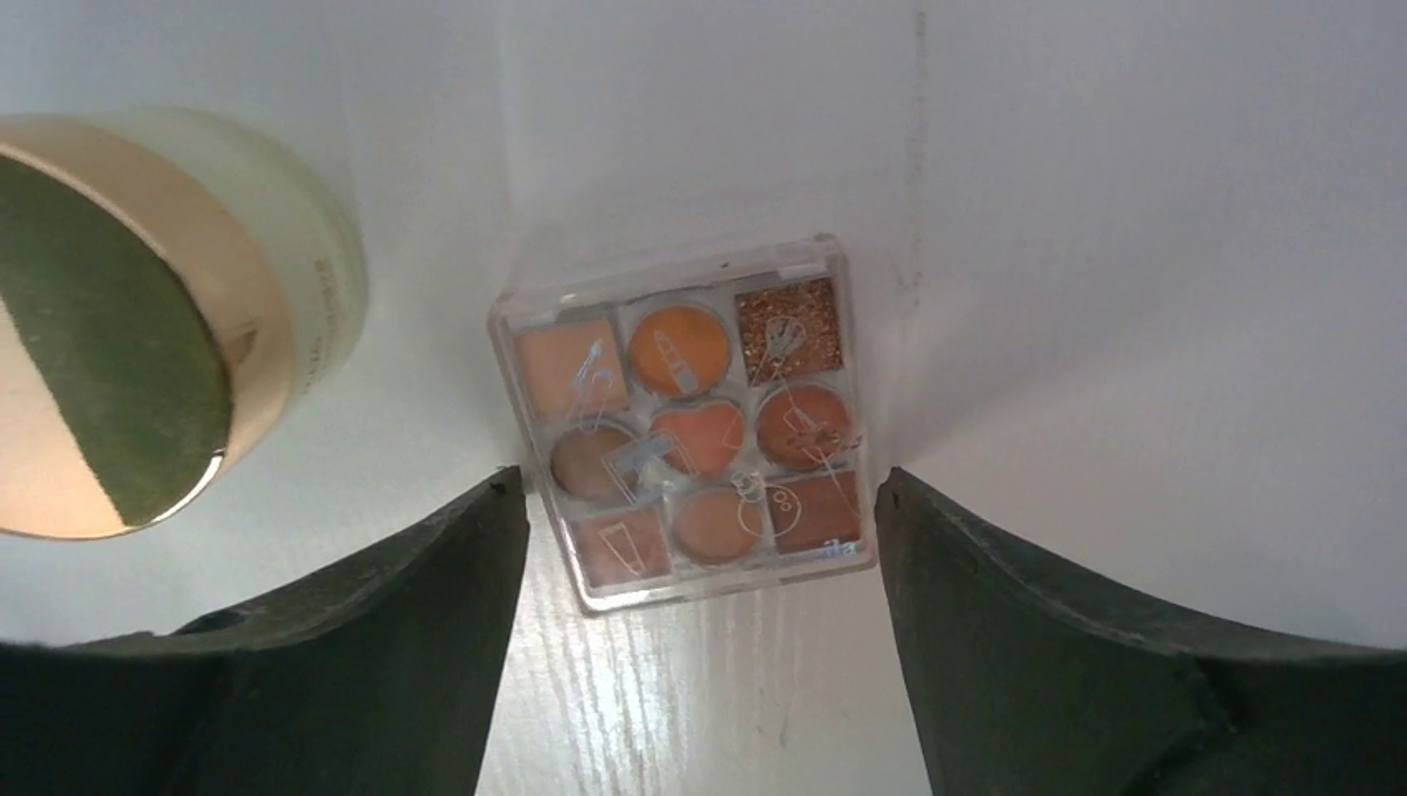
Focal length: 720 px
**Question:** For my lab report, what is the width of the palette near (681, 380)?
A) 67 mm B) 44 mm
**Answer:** A

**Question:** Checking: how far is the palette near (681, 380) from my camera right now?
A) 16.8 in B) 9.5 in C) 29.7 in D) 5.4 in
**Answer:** D

